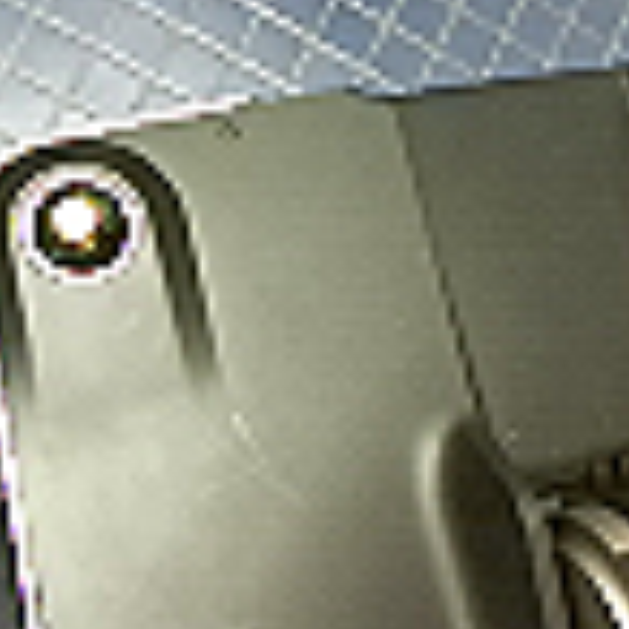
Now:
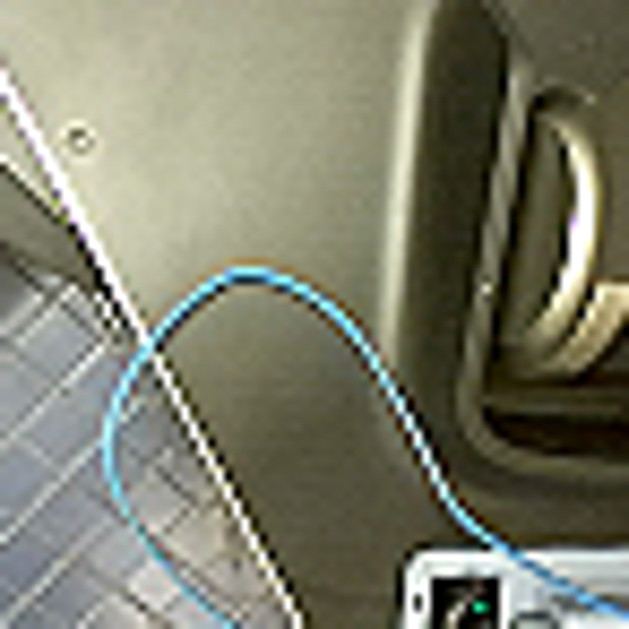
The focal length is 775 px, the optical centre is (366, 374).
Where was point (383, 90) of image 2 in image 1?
[413, 555]
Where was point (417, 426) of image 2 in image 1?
out of view
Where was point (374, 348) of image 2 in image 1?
out of view
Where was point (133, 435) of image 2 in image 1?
out of view
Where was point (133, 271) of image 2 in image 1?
out of view
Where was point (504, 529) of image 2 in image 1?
out of view
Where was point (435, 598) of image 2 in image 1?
out of view
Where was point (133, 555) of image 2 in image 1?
out of view
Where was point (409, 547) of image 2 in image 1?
out of view
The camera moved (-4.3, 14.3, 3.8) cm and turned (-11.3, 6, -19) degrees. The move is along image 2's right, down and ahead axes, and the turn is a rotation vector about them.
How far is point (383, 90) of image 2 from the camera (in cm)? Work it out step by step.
Match in image 1: (413, 555)
Lens distortion: small
Without the rotation = (413, 555) rotated by (11.3, -6, 19) degrees = (298, 394)
Parallax in y = 394 - 90 = 304 px
Pixels from centre = 394 - 374 = 20 px
Depth = (focal length * move down - pixels from centre * move ahead) / parallax = (775 * 14.3 - 20 * 3.8) / 304 = (11082.5 - 76) / 304 = 11006.5 / 304 = 36.2 cm
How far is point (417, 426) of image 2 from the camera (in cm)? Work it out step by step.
Match in image 1: out of view, so can't triangulate
Depth: about 37.7 cm
